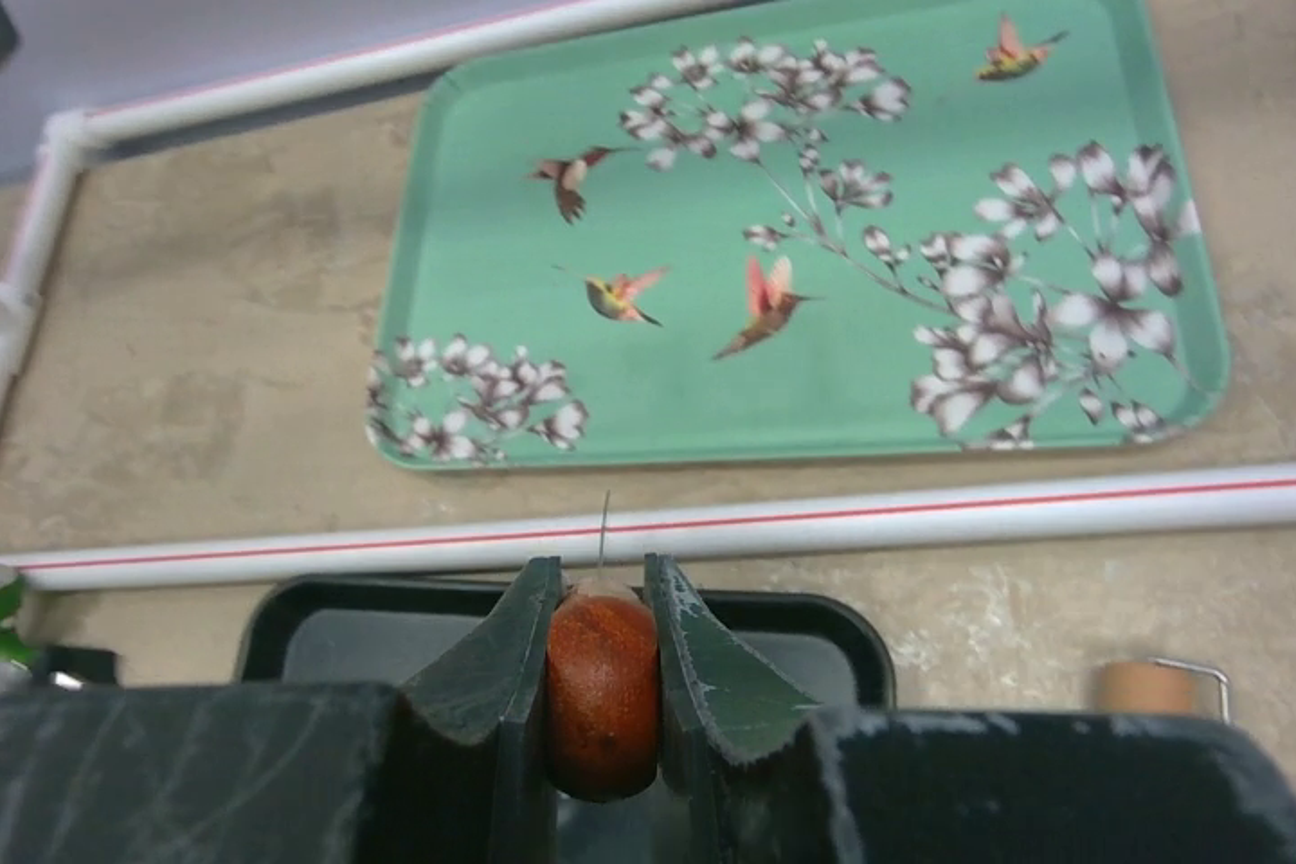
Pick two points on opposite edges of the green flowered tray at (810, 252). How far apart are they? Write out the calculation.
Real size ≈ 45.3 cm
Edges: (395, 243), (1198, 215)
Size in pixels = √((1198 − 395)² + (243 − 215)²) = 803 px
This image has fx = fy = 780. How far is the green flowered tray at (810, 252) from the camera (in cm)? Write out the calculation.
Distance from the camera = focal length × real size / size in pixels = 780 × 45.3 / 803 = 44.0 cm
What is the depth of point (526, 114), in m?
0.537
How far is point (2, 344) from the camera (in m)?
0.571
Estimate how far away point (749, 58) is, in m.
0.501
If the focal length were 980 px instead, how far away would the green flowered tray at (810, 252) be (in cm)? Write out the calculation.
Distance from the camera = focal length × real size / size in pixels = 980 × 45.3 / 803 = 55.3 cm
